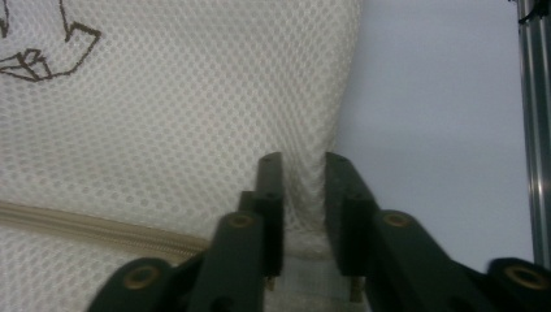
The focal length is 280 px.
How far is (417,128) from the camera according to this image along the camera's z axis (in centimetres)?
14.5

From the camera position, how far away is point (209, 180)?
140 millimetres

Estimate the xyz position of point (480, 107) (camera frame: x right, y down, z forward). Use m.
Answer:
(0.106, -0.025, 0.145)

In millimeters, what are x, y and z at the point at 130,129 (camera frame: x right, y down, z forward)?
(-81, -15, 157)

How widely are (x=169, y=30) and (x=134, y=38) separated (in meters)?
0.02

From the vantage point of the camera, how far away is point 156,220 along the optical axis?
13.1 cm

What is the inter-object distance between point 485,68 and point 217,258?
16.8 cm

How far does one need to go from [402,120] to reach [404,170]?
0.03m

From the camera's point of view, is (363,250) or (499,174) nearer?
(363,250)

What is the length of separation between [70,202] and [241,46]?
12.0cm

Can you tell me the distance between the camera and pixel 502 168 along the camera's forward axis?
139mm

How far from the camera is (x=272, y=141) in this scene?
0.14 meters

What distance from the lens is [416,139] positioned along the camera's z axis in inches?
5.64

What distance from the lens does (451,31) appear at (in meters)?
0.15

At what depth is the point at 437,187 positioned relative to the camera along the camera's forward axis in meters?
0.14

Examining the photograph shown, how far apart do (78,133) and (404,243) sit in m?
0.17

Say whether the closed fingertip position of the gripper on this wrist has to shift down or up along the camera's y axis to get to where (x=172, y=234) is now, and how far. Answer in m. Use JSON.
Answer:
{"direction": "down", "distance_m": 0.029}

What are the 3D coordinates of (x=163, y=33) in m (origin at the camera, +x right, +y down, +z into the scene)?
(-0.065, -0.071, 0.164)

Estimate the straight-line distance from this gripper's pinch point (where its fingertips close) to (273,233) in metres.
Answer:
0.04

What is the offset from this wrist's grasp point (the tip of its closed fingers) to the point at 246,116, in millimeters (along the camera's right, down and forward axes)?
(-24, -28, 39)

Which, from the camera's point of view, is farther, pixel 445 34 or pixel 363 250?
pixel 445 34

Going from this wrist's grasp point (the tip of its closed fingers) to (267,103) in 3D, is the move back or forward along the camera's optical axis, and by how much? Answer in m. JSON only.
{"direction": "forward", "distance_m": 0.036}

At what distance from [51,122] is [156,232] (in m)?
0.10

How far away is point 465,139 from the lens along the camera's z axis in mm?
142
